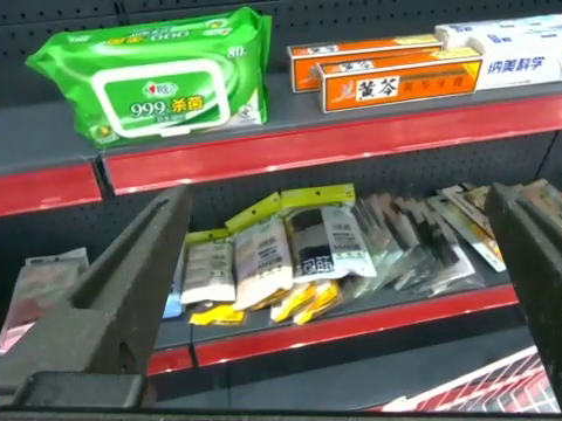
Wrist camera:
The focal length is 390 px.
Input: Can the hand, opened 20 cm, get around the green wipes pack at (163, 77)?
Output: Yes
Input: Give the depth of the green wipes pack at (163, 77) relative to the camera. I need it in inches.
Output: Approx. 12.9 in
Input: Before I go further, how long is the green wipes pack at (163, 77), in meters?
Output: Approx. 0.177 m
